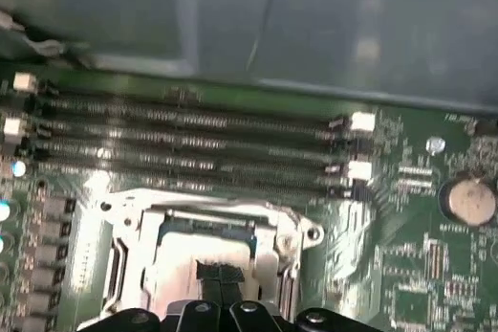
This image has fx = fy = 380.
Is the width of the coin battery above 40 mm? True or false?
=> False
Please report the distance between the lens and the cpu. Measure in mm.
=> 164
